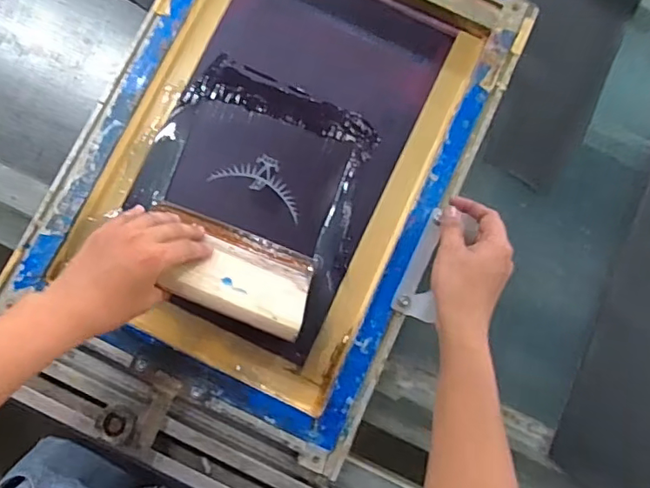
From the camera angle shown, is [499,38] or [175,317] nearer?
[175,317]

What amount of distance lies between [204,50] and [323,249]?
26.4 centimetres

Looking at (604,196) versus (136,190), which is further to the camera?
(604,196)

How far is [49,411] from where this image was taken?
52.5cm

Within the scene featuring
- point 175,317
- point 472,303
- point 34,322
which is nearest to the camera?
point 34,322

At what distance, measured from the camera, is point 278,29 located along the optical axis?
0.608 meters

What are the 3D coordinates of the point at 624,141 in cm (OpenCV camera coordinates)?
(33.9, -12.0, 66.6)

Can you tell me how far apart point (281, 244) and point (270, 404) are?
16.8 cm

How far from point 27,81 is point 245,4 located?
265 millimetres

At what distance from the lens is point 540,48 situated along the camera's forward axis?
63.2 centimetres

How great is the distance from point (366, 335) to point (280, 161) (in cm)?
21.0

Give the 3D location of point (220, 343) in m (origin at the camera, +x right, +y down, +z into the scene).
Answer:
(-0.112, 0.104, 0.568)

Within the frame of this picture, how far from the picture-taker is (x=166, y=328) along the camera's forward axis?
553 millimetres

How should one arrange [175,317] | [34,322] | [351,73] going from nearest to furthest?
[34,322], [175,317], [351,73]

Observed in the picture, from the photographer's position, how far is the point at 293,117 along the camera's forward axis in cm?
60.8

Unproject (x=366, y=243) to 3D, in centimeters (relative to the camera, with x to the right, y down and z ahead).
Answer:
(4.3, -0.2, 61.4)

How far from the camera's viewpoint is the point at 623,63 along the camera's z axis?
0.662m

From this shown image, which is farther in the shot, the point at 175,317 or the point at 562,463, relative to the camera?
the point at 562,463

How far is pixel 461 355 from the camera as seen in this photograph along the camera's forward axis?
0.478 m

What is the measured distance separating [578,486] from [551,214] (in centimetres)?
28.5

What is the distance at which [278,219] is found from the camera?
0.599 meters

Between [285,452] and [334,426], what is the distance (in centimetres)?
5.8

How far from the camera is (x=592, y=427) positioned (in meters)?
0.637
